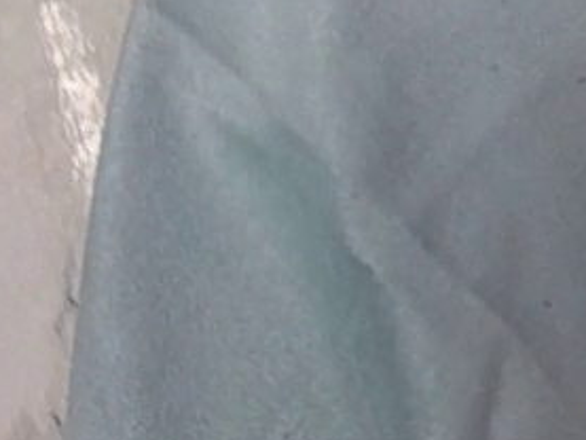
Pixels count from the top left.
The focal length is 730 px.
* **viewer distance to the soft light-blue cleaning cloth at 460,235 (inches):** 3.5
* **pixel 53,411 camera distance (inches):** 3.7
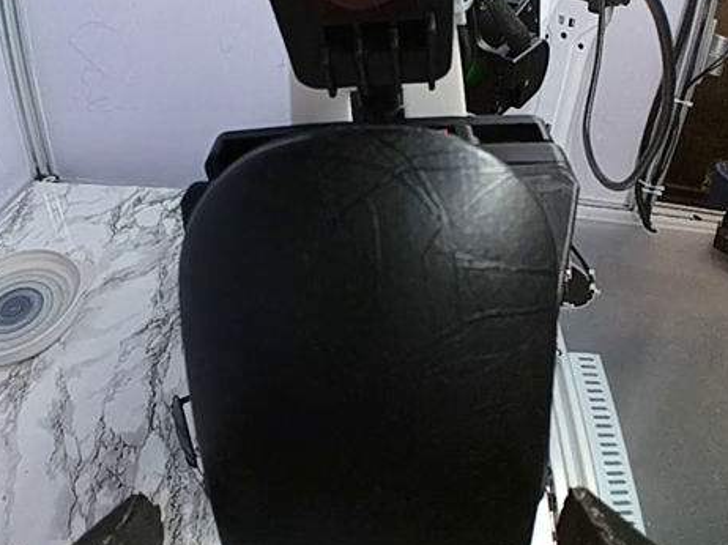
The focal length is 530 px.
* **viewer distance to the plate at 8,306 (inches):** 20.9
* **pixel 10,444 camera distance (inches):** 16.0
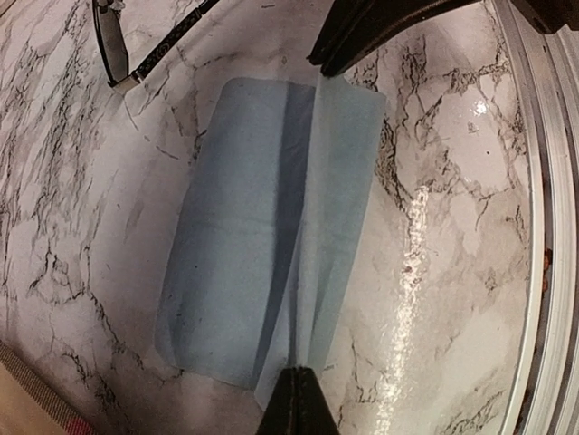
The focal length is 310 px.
* **viewer distance to the pale blue cloth at 258,236 (inches):** 4.8
* **the marble table at 82,236 camera distance (inches):** 4.9
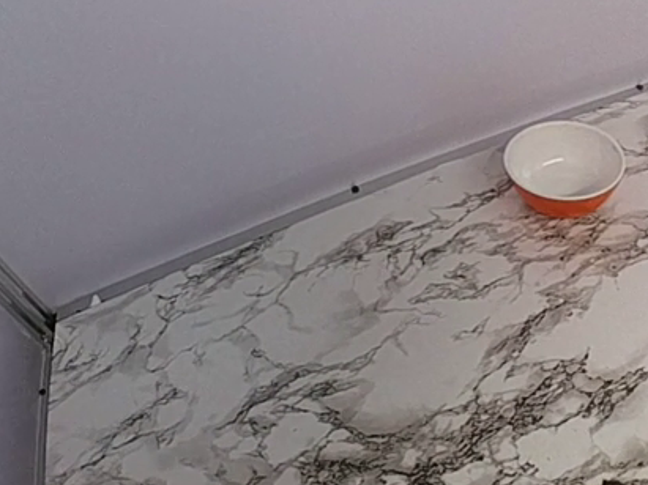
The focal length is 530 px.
* **viewer distance to pixel 626,435 (inches):** 13.0
* **the counter at 398,377 camera distance (inches):** 16.8
